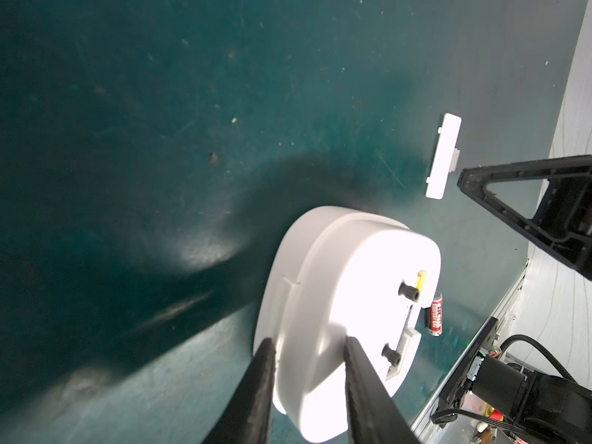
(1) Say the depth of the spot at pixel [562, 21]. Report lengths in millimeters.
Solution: 281 millimeters
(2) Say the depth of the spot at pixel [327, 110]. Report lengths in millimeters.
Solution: 105 millimeters
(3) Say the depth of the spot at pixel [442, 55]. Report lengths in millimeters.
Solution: 146 millimeters
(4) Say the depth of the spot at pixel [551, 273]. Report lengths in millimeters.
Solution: 521 millimeters
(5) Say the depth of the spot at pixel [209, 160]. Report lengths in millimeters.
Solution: 82 millimeters
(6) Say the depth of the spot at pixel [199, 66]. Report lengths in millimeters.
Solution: 73 millimeters
